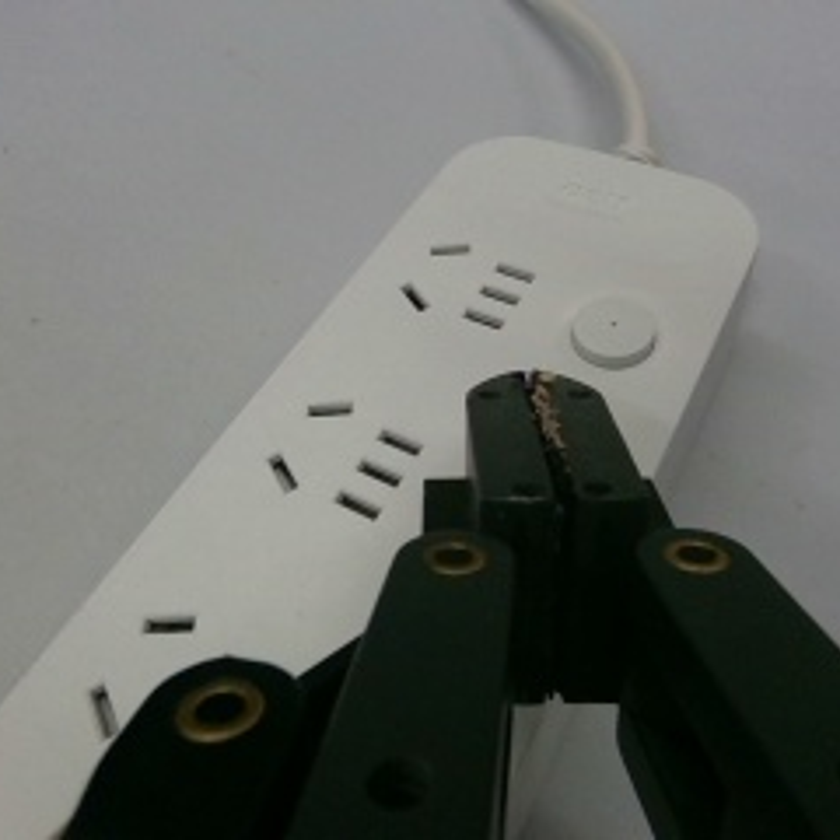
the power strip camera distance = 14 centimeters.
